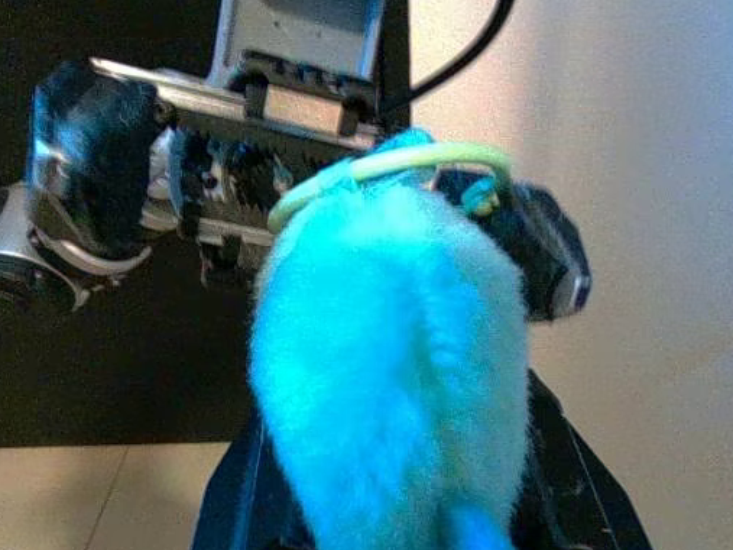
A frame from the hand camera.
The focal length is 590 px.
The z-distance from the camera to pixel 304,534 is 68 mm.
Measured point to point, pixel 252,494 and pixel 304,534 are 8 mm apart.
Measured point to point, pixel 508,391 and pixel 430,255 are 19 mm apart.
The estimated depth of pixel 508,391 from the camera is 69 mm.
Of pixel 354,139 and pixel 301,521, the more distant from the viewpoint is pixel 354,139.
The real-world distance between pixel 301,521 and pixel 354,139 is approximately 89 mm.
